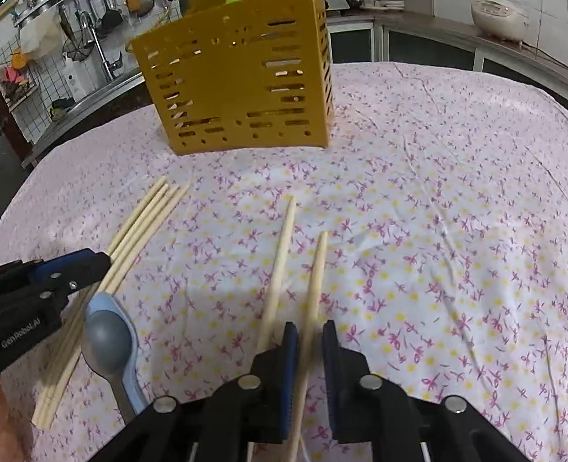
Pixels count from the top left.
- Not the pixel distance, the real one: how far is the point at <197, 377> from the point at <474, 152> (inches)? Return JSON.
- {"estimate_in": 10.3}
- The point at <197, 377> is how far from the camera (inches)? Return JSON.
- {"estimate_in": 4.6}
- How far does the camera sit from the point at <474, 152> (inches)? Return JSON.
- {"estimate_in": 7.5}
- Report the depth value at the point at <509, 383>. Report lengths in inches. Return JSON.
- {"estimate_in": 3.2}
